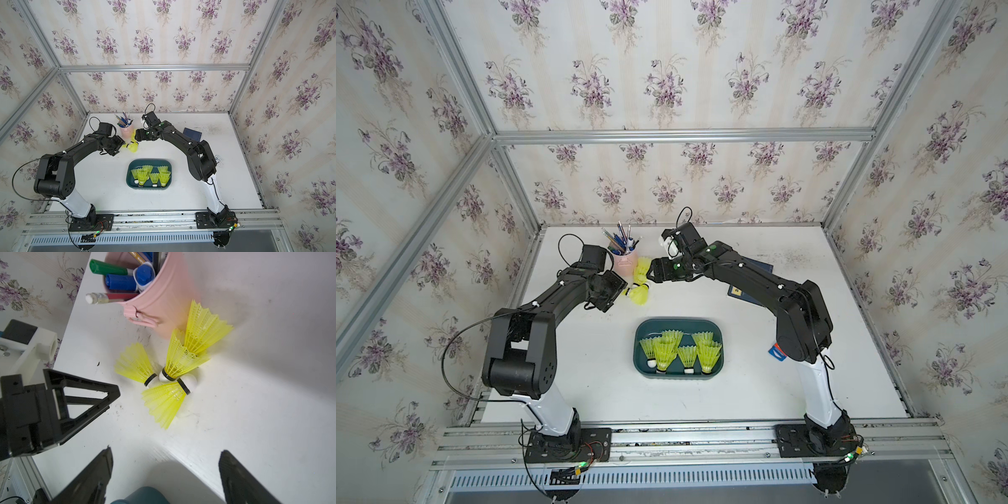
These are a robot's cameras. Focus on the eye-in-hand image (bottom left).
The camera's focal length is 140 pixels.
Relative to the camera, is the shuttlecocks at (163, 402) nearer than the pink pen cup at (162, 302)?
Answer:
no
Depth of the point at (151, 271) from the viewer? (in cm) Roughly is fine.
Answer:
It's 14 centimetres away.
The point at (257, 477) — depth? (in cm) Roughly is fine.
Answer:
18 centimetres or so.
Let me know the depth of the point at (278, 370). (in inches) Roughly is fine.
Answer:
Estimated at 7 inches.
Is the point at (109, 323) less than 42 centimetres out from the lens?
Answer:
yes
